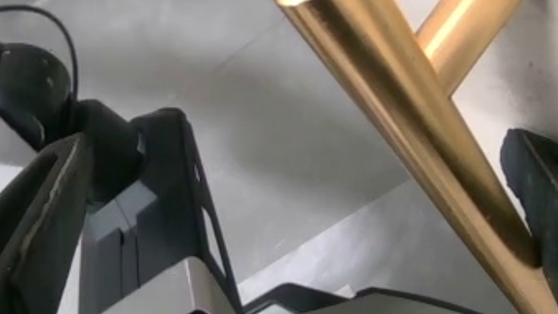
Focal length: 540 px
Is the spot at pixel (192, 17) in excess of 40cm from the lens? (yes/no)
Answer: Yes.
I want to know how far the spot at pixel (301, 242) is from the camera.
Answer: Roughly 102.8cm.
The spot at pixel (284, 40) or the spot at pixel (372, 162): which one is farther away from the camera?
Answer: The spot at pixel (372, 162).
Distance between the spot at pixel (251, 260) and the spot at pixel (192, 17) please
Answer: Roughly 54.1cm.
Tell me how far into the scene the spot at pixel (251, 260) sits, measured from the camera.
Answer: Roughly 104.8cm.
How far away does the spot at pixel (395, 200) sit from the point where this was shot?
Answer: Roughly 92.6cm.
Find the distance between the spot at pixel (339, 202) and the camera.
Answer: Roughly 95.1cm.
